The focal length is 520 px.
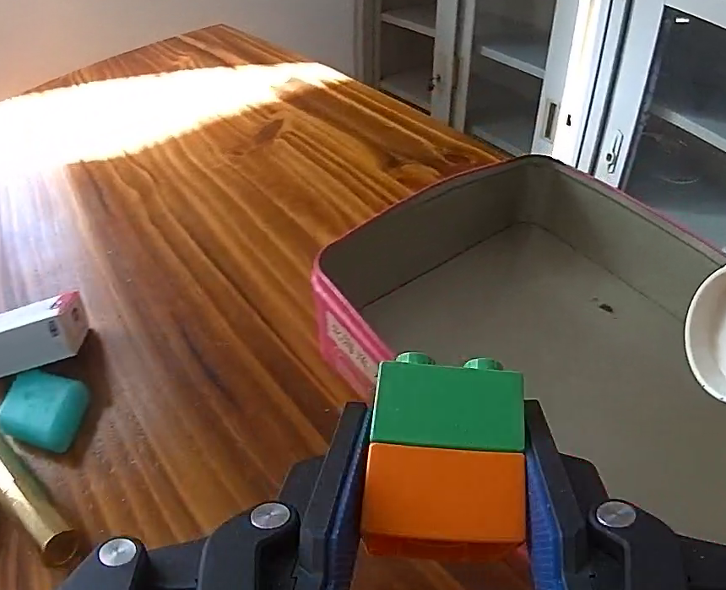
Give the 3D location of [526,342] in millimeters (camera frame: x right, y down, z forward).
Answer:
(86, 25, 264)

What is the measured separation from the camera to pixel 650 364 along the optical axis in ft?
0.812

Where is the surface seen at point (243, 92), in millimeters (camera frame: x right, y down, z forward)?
(-134, -215, 520)

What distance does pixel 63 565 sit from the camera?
0.593 ft

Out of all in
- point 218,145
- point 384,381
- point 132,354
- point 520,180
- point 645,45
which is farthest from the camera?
point 645,45

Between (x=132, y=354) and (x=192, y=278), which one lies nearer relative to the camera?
(x=132, y=354)

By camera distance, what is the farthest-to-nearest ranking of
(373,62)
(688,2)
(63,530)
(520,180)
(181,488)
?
(373,62), (688,2), (520,180), (181,488), (63,530)

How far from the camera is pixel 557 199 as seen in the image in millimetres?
309

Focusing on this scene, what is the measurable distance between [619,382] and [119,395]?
26.0 centimetres

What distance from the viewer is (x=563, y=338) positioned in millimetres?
264

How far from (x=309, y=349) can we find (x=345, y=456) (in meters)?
0.176

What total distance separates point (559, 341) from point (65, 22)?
1277mm

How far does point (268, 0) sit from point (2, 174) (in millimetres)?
1072

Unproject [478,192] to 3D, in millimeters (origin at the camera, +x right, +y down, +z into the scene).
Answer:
(67, -60, 295)

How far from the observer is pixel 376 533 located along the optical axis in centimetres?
8.8

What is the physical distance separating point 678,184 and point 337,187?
3.254 feet

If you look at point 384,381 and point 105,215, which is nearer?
point 384,381

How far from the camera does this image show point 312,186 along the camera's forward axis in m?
0.378

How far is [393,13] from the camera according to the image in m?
1.428

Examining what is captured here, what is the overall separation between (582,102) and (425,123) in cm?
70.2

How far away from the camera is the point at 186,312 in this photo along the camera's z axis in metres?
0.291

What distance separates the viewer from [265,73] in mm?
558

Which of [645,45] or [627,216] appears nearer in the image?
[627,216]
